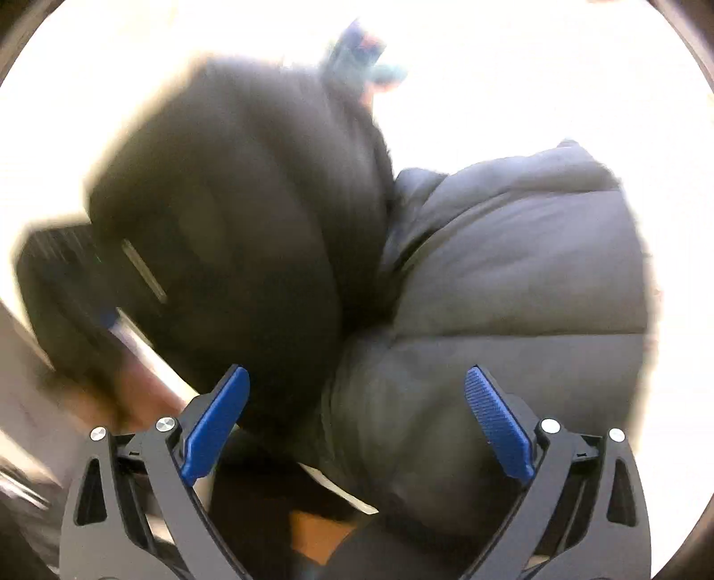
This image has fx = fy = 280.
Q1. i need the depth for the spot at pixel [395, 80]
A rough figure will do.
A1. about 0.89 meters

Q2. From where this photo was taken, how far away is the spot at pixel [373, 58]? A rough figure will do.
A2. about 0.84 meters

Q3. How far does the spot at pixel [355, 70] lie from the point of view of this shot? A rough figure will do.
A3. about 0.87 meters

